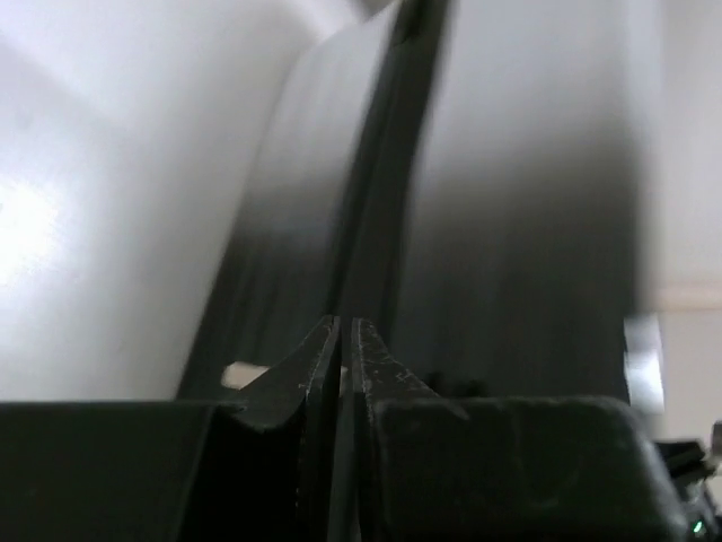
Estimate depth: the surface at (267,232). In millimetres, please. No need to be exact. Just the number. Answer: 275
Distance of the surface at (222,88) from the lens? In millimetres, please. No need to be exact. Just the number. Answer: 291
Depth of the surface at (349,90) from the viewer? In millimetres, please. No need to be exact. Just the number. Answer: 284
Guess how far the surface at (221,106) is from the lens. In millimetres, please. No need to be exact. Just the number. Answer: 290
Is the surface at (181,58) less than 500 millimeters out from the lens? Answer yes or no. Answer: yes
what depth is the surface at (94,233) at
In millimetres, please. No need to be exact. Just the number. Answer: 221
Could you work out the distance between the surface at (181,58) and the surface at (94,233)? In millimetres, please. No need to be exact. Just the number. Answer: 122
